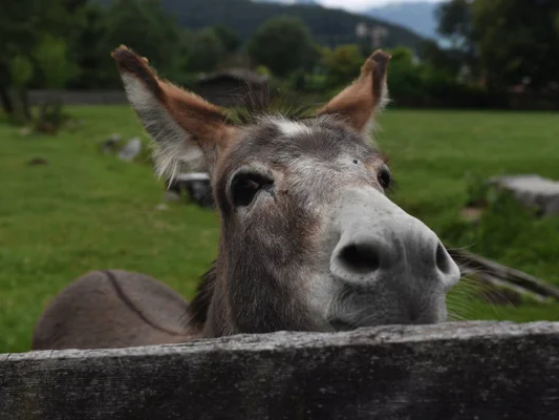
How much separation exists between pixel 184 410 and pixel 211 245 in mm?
8993

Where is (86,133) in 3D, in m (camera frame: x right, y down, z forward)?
(-8.96, -3.53, 29.13)

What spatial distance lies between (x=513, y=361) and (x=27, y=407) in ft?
3.55

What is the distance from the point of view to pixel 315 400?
1341mm

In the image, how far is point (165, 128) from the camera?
11.7ft

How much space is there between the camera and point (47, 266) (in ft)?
28.7

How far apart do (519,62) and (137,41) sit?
3344 centimetres

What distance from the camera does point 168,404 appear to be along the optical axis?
4.55 ft

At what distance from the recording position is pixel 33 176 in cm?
1666

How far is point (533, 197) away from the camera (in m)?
11.3

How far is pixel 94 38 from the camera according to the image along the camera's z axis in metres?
61.3

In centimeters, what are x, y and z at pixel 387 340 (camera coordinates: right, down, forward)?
(23, 28, 134)

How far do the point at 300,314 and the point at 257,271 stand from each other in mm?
370

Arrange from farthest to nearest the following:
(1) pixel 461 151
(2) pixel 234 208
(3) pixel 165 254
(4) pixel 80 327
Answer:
(1) pixel 461 151 > (3) pixel 165 254 > (4) pixel 80 327 > (2) pixel 234 208

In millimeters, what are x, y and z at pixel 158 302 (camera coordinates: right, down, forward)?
(-1021, 786, 5320)

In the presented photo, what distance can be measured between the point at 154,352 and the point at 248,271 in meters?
1.38

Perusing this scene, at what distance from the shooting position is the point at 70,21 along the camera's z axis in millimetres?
45080

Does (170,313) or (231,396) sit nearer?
(231,396)

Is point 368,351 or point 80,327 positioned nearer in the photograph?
point 368,351

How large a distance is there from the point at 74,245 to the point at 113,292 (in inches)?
203

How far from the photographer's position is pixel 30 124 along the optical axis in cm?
3211

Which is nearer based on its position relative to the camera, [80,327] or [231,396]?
[231,396]

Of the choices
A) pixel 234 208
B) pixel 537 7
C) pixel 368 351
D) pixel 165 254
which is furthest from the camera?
pixel 537 7
